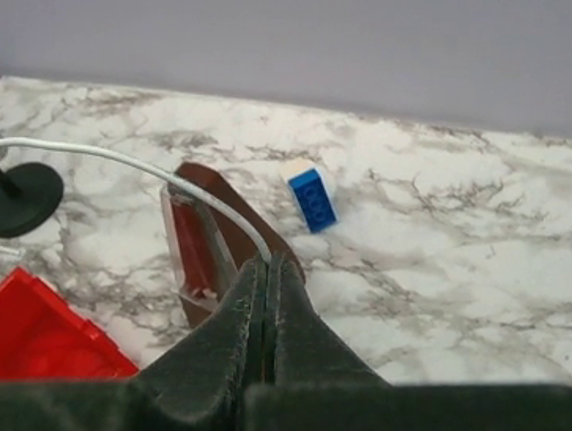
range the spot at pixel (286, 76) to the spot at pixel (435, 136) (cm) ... 20
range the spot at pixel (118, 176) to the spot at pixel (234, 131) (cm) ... 16
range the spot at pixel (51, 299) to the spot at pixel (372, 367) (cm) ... 32
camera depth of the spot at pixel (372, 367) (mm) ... 584
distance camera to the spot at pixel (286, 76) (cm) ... 78
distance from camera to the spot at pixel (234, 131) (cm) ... 81
